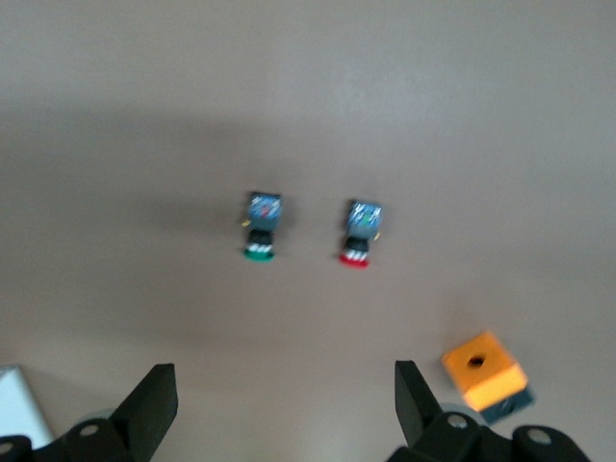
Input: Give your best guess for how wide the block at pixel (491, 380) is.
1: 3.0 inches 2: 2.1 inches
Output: 1
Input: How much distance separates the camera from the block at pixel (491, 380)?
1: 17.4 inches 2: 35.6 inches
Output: 1
